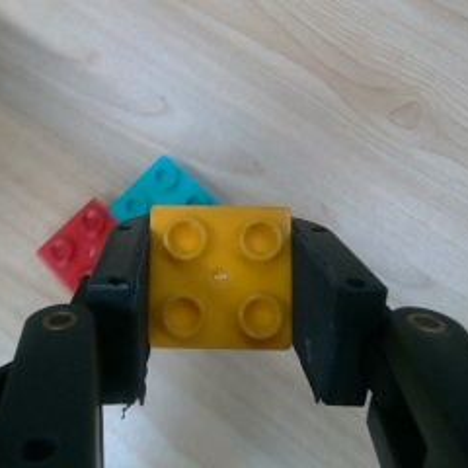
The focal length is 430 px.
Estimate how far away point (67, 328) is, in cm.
7.0
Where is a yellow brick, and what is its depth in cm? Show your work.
Position in the image: (219, 246)
Edges: (220, 207), (220, 348)
Apparent size = 348 - 207 = 141 px
Actual size ≈ 3.3 cm
Distance from the camera = focal length · actual size / apparent size = 430 · 3.3 / 141 = 10.1 cm
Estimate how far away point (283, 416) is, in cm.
16.8
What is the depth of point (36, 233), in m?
0.184
